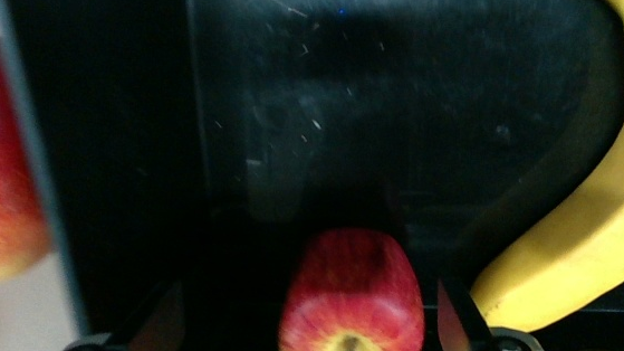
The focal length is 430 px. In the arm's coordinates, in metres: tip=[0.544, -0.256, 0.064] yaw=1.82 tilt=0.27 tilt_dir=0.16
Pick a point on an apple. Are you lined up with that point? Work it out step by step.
Apple: pixel (349, 322)
Going straight down, the gripper lands at: (323, 197)
Error right in the image ≈ 0.014 m
Error up in the image ≈ -0.023 m
Image right, in the arm's axes = (cos(yaw), sin(yaw)) = (cos(1.82), sin(1.82)) = (-0.247, 0.969)
Image up, in the arm's axes = (-sin(yaw), cos(yaw)) = (-0.969, -0.247)
Move = error right × image right + error up × image up = 0.014 × (-0.247, 0.969) + (-0.023) × (-0.969, -0.247) = (0.019, 0.019) m
New position = tip + move = (0.544, -0.256) + (0.019, 0.019) = (0.563, -0.237) m
Length of the move = √(0.019² + 0.019²) = 0.027 m
Lined up (within 0.02 m)? 0.027 ≥ 0.02, so no
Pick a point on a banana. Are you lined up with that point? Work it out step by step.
Banana: pixel (605, 210)
Going straight down, the gripper lands at: (323, 197)
Error right in the image ≈ 0.132 m
Error up in the image ≈ 0.008 m (measured parallel to the ground, though from here the point appears below the landing spot)
Image right, in the arm's axes = (cos(yaw), sin(yaw)) = (cos(1.82), sin(1.82)) = (-0.247, 0.969)
Image up, in the arm's axes = (-sin(yaw), cos(yaw)) = (-0.969, -0.247)
Move = error right × image right + error up × image up = 0.132 × (-0.247, 0.969) + 0.008 × (-0.969, -0.247) = (-0.040, 0.126) m
New position = tip + move = (0.544, -0.256) + (-0.040, 0.126) = (0.504, -0.130) m
Length of the move = √((-0.040)² + 0.126²) = 0.132 m
Lined up (within 0.02 m)? 0.132 ≥ 0.02, so no
